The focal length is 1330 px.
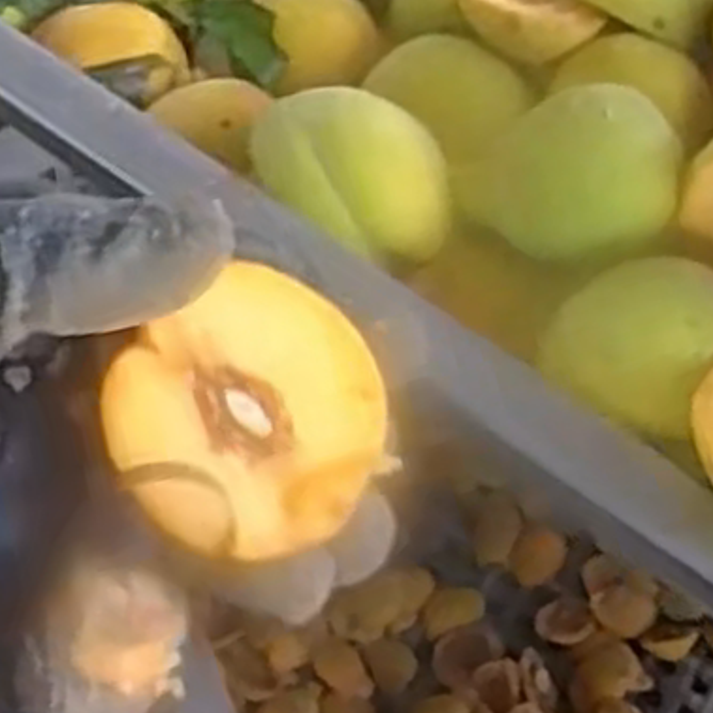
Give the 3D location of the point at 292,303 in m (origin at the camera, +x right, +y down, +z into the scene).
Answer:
(-0.012, -0.010, 0.262)

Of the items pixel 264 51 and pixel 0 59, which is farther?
pixel 264 51

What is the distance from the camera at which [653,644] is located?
0.783 m

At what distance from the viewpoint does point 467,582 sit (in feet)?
2.695

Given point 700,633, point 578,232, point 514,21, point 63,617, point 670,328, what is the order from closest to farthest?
point 63,617
point 670,328
point 578,232
point 514,21
point 700,633

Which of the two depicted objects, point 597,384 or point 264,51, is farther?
point 264,51

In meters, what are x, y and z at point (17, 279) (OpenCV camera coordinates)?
(-0.061, -0.014, 0.243)

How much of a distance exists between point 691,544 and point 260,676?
1.573 feet

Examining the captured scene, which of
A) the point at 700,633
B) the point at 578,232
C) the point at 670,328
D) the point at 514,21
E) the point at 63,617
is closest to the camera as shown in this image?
the point at 63,617

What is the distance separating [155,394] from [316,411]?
0.105 ft

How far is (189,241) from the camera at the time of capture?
247 mm

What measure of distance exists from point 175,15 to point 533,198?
177 mm

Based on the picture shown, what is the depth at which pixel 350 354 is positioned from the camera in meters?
0.260

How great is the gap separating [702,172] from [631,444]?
0.262ft

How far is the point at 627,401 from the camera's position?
34.4 cm

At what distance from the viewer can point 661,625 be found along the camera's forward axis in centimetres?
78.5

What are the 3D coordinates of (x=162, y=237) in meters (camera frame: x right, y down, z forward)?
(-0.035, -0.022, 0.246)

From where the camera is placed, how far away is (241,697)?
2.472 ft

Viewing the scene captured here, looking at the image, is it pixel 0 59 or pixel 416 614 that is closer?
pixel 0 59

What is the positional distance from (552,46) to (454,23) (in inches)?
1.67

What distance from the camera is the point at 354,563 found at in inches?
11.09

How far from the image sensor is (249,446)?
26.2 cm

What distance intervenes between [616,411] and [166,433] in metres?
0.131
